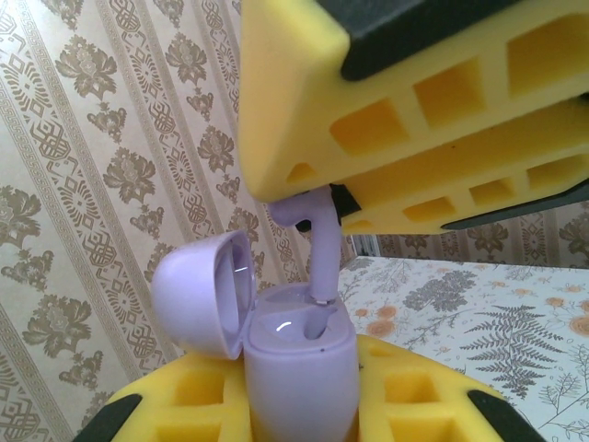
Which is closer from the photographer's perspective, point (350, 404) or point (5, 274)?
point (350, 404)

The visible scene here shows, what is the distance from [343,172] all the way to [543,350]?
1.426 ft

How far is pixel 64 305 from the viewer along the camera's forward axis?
16.15 inches

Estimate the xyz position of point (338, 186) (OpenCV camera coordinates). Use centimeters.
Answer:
(0.9, -0.8, 7.8)

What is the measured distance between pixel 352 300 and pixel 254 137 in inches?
21.90

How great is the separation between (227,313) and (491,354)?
42.3cm

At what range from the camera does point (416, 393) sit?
0.224 ft

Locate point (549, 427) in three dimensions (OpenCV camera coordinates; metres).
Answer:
(0.214, 0.175, 0.301)

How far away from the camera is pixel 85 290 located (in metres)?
0.426

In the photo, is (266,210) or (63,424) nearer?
(63,424)

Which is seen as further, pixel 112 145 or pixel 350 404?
pixel 112 145

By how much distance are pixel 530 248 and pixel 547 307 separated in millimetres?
181

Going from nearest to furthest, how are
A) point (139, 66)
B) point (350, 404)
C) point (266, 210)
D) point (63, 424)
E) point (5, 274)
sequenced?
1. point (350, 404)
2. point (5, 274)
3. point (63, 424)
4. point (139, 66)
5. point (266, 210)

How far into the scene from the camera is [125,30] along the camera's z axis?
0.462 metres

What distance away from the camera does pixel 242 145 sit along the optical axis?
7.1cm

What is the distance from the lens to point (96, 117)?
437 mm

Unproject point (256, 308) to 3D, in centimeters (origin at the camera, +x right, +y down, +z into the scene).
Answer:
(-0.9, 1.8, 7.4)

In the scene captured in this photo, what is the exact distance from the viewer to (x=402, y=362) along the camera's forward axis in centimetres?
7.1

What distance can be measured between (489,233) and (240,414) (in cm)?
67.5

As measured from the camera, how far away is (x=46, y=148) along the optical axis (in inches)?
15.75

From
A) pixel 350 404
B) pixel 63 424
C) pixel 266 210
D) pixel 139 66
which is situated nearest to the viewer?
pixel 350 404

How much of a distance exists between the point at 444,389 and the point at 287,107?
0.175 ft

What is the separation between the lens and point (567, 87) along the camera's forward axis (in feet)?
0.146
